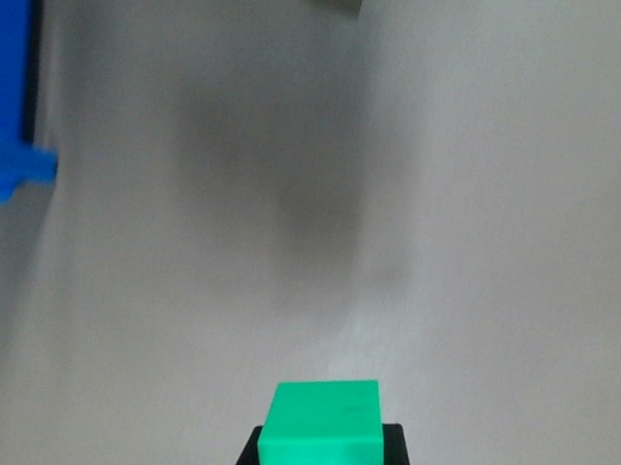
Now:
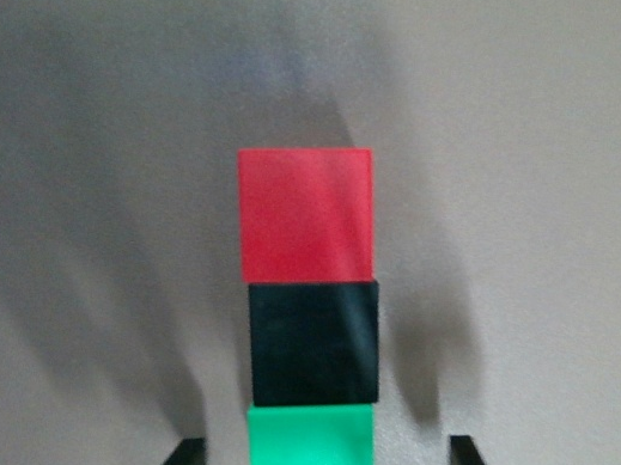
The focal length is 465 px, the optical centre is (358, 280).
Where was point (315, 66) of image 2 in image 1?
out of view
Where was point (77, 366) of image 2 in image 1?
out of view
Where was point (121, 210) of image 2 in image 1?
out of view
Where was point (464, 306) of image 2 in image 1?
out of view
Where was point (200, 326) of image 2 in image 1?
out of view
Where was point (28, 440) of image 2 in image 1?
out of view
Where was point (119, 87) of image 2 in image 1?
out of view
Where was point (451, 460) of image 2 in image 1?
on the gripper
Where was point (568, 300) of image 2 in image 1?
out of view
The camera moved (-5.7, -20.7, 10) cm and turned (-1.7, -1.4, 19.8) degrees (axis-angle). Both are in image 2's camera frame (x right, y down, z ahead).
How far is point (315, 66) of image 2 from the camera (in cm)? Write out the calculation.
In image 1: out of view, so can't triangulate
Estimated depth ≈ 15.0 cm
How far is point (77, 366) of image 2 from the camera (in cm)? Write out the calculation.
In image 1: out of view, so can't triangulate
Estimated depth ≈ 15.6 cm
